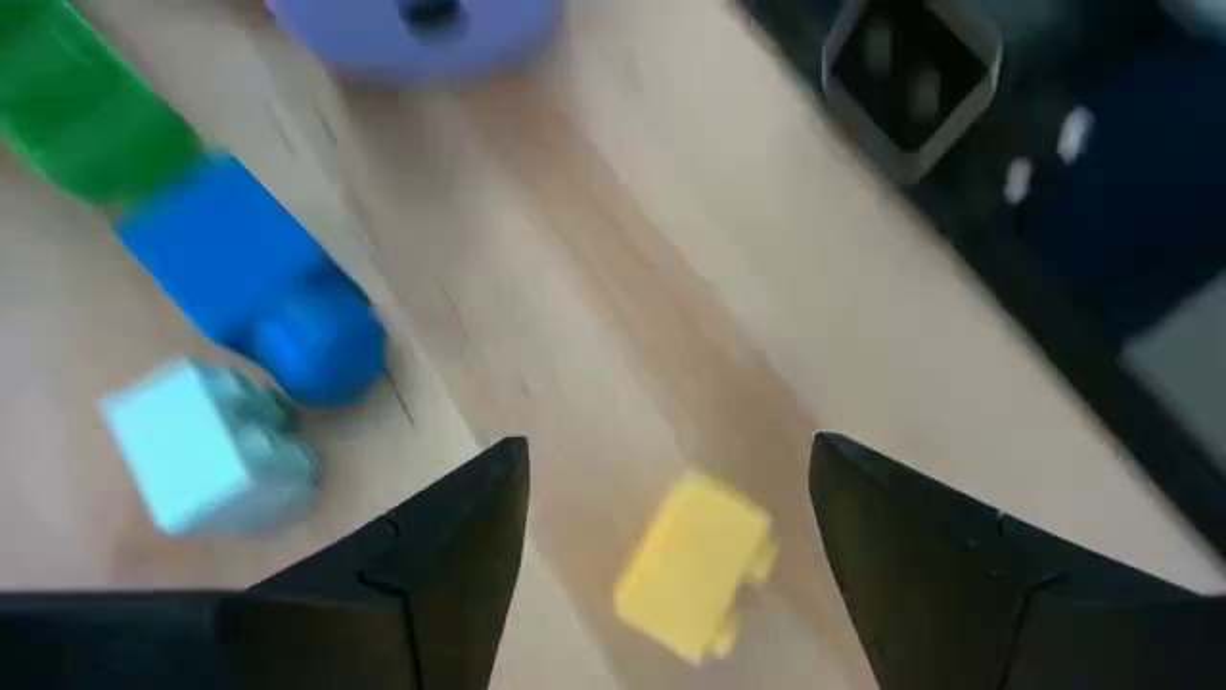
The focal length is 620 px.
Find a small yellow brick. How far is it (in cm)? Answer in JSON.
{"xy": [694, 562], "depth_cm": 12.0}
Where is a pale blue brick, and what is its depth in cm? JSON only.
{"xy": [202, 445], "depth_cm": 12.5}
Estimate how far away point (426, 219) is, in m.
0.176
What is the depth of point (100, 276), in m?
0.169
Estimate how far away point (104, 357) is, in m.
0.162
